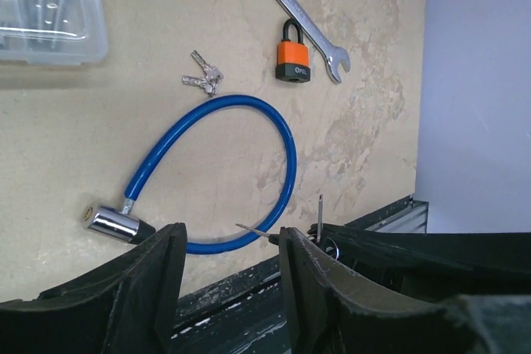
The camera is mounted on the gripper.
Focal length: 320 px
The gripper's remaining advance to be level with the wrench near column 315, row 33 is 33.5 cm.
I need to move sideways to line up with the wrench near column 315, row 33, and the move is 9.6 cm to the right.
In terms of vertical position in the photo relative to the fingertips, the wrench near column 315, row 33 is further up.
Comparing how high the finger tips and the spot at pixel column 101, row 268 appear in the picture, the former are higher.
